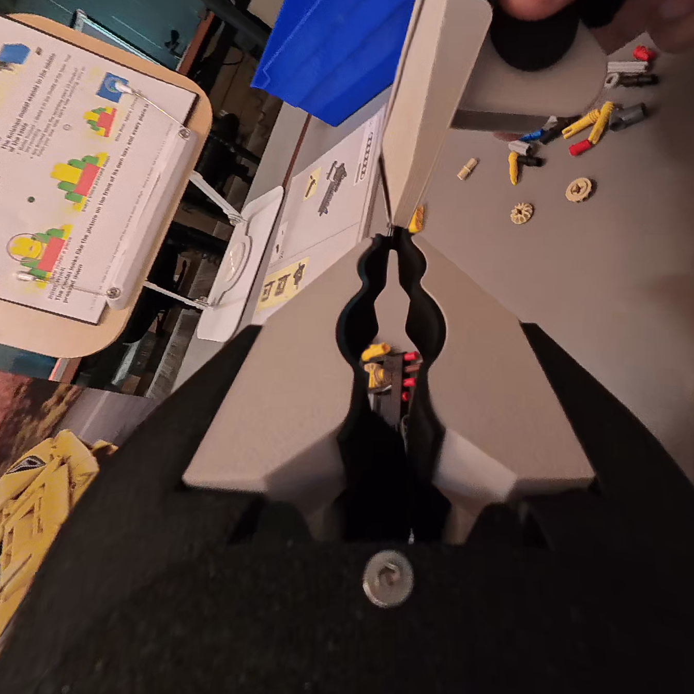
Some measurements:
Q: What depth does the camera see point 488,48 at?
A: Approx. 10.2 cm
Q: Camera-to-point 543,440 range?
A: Approx. 7.0 cm
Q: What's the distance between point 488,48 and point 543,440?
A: Approx. 10.5 cm
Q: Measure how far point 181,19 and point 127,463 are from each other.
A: Approx. 487.3 cm
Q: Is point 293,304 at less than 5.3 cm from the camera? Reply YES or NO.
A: NO
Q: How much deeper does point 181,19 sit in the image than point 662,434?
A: Approx. 346.8 cm
